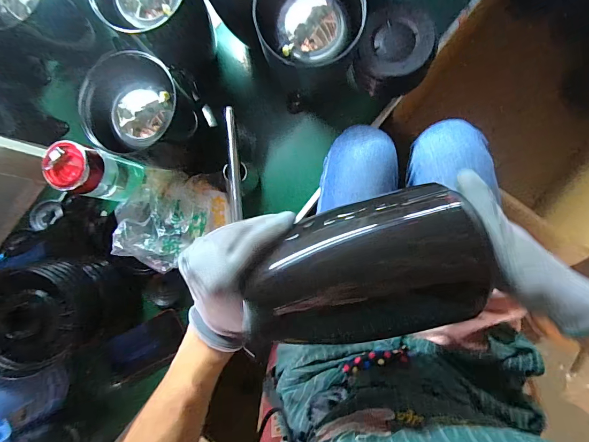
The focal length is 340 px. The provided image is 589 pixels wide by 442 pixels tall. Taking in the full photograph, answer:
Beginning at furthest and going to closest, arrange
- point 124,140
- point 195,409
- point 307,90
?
point 307,90 → point 124,140 → point 195,409

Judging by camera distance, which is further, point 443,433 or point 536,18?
point 536,18

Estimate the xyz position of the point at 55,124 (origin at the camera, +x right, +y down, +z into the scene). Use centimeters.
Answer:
(-44.9, -18.1, 65.1)

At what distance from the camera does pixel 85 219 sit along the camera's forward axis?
599mm

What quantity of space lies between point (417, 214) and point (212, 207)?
343mm

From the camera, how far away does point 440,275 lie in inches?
13.32

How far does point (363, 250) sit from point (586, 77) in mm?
804

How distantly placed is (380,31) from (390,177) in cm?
22.7

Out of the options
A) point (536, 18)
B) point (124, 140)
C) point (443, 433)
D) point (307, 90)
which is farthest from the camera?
point (536, 18)

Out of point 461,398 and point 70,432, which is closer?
point 461,398

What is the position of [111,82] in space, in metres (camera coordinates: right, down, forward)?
(-0.286, -0.217, 0.541)

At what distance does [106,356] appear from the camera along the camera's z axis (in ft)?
2.04

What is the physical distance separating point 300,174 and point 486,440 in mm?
429

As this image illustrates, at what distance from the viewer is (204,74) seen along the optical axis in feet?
1.89

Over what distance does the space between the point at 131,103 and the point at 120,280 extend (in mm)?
310

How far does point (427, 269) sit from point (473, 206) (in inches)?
3.45

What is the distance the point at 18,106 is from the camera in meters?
0.60

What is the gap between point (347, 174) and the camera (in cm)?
44.6

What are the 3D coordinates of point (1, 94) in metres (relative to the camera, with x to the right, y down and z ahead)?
(-0.485, -0.209, 0.574)

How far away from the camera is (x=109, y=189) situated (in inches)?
20.25

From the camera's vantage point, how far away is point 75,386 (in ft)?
1.96

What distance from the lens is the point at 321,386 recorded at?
45.1cm

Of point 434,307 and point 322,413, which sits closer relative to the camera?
point 434,307
